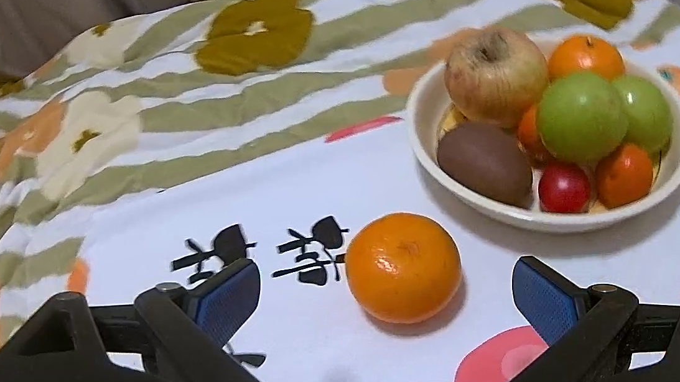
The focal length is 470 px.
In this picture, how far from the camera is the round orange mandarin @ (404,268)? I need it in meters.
0.216 meters.

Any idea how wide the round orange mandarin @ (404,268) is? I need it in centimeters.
5.7 centimeters.

